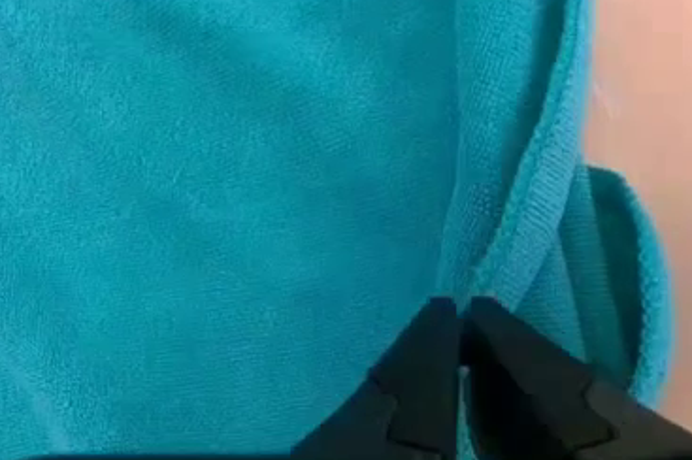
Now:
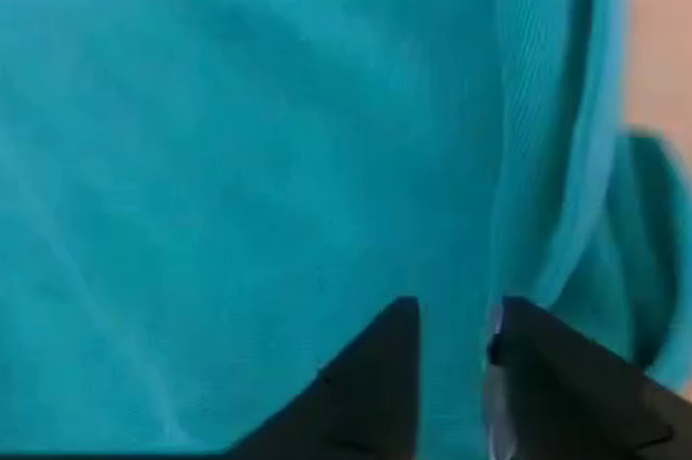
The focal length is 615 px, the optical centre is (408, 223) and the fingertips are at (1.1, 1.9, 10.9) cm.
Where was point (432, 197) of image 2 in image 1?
[377, 209]
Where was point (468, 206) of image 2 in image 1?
[413, 226]
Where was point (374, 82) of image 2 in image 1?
[318, 89]
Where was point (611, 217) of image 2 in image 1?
[566, 243]
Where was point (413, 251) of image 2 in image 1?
[352, 266]
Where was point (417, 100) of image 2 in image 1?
[367, 113]
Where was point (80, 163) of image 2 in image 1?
out of view
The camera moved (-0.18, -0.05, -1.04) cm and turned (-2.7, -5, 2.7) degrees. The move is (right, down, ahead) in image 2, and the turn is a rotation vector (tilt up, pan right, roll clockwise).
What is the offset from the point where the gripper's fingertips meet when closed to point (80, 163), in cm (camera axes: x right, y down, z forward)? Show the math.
Same point in image 1: out of view, so can't triangulate
Depth ≈ 18.9 cm
Right of the camera = (x - centre x) * depth / focal length = (80 - 408) * 18.9 / 615 = -10.1 cm
Down from the camera = (y - centre y) * depth / focal length = (163 - 223) * 18.9 / 615 = -1.8 cm
Offset = (right, down, depth) - fingertips = (-10.1, -1.8, 18.9) - (1.1, 1.9, 10.9) = (-11.2, -3.7, 8.0) cm
Would closing now pinch that exact spot? no
